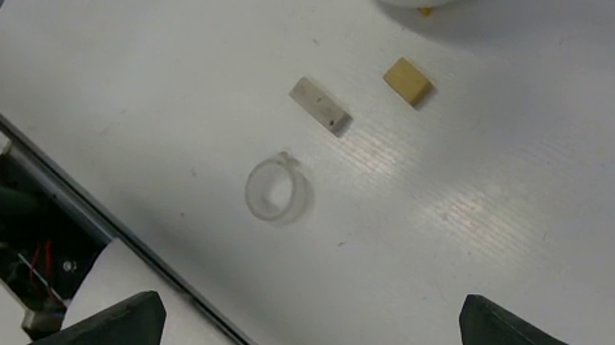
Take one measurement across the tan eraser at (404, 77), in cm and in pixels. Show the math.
Actual size ≈ 3.5 cm
Endpoints: (392, 65), (424, 97)
Apparent size = √((424 - 392)² + (97 - 65)²) = 45 px
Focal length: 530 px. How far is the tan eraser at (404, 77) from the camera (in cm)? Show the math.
Distance from the camera = focal length · actual size / apparent size = 530 · 3.5 / 45 = 41.2 cm
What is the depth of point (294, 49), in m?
0.46
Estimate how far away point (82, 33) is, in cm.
57.3
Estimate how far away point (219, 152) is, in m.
0.48
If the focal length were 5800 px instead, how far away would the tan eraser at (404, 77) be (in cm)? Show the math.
Distance from the camera = focal length · actual size / apparent size = 5800 · 3.5 / 45 = 451.1 cm
